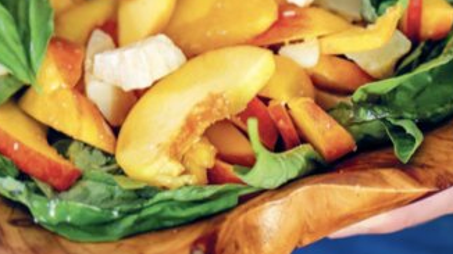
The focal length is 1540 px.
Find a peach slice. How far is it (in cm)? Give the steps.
Position in the image: (188, 111)
Endpoints: (125, 171), (257, 47)
Size in pixels = sqrt((257 - 125)**2 + (171 - 47)**2) = 181 px
True size ~ 6.0 cm
Distance from the camera = focal length * true size / size in pixels = 1540 * 6.0 / 181 = 51.0 cm
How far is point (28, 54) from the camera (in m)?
0.53
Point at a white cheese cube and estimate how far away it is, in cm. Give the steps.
Position in the image: (139, 63)
Endpoints: (93, 72), (182, 53)
Size in pixels = sqrt((182 - 93)**2 + (72 - 53)**2) = 91 px
True size ~ 3.1 cm
Distance from the camera = focal length * true size / size in pixels = 1540 * 3.1 / 91 = 52.5 cm
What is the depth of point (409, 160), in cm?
50.0
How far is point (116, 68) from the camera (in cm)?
51.9
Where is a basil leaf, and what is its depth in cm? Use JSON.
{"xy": [100, 200], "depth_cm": 50.4}
